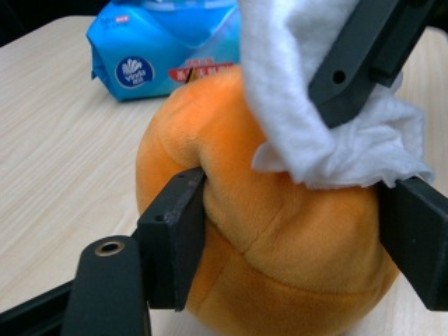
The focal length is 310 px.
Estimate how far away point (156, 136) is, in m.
0.097
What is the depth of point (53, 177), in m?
0.239
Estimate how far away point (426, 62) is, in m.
0.318
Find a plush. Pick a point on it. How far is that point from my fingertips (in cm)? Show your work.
Where the fingertips would meet: pixel (291, 188), depth ≈ 11.4 cm
Plush: pixel (297, 270), depth ≈ 7.7 cm
Forward = object depth - fingertip depth = 7.7 - 11.4 = -3.7 cm
Right of the fingertips ≈ -0.2 cm
Down from the fingertips ≈ 1.9 cm
Straight-line distance = √(forward² + right² + down²) = √((-3.7)² + (-0.2)² + 1.9²) = 4.2 cm
